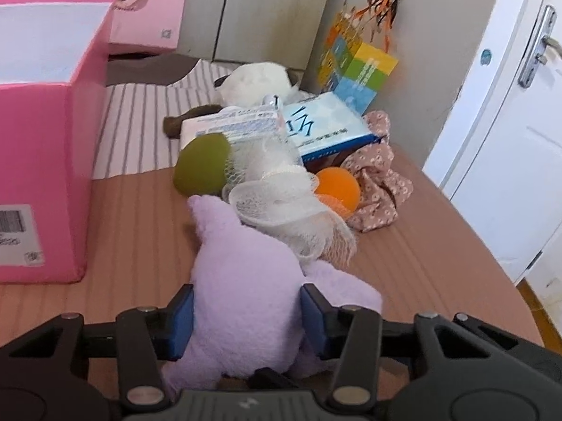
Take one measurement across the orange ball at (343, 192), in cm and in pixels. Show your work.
Physical size ~ 3.9 cm
Edges: (317, 172), (358, 204)
Apparent size = sqrt((358 - 317)**2 + (204 - 172)**2) = 52 px
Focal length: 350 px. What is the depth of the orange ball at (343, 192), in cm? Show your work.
Depth = focal length * physical size / apparent size = 350 * 3.9 / 52 = 26.2 cm
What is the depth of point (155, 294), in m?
0.180
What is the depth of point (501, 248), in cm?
98.8
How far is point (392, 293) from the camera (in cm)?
22.4
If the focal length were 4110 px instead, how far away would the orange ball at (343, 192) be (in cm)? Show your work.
Depth = focal length * physical size / apparent size = 4110 * 3.9 / 52 = 308.2 cm
